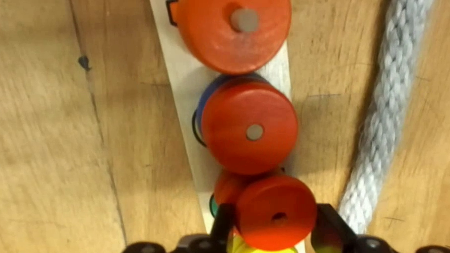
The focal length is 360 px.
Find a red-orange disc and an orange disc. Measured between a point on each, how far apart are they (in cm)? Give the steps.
Red-orange disc: at (234, 51), depth ≈ 13.4 cm
Orange disc: at (276, 210), depth ≈ 15.9 cm
Difference across the image ≈ 6.4 cm
Depth difference = 15.9 − 13.4 = 2.5 cm
Total distance = √(difference across the image² + depth difference²) = √(6.4² + 2.5²) = 6.9 cm
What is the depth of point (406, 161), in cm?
21.2
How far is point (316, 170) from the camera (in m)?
0.20
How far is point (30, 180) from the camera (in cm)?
17.6
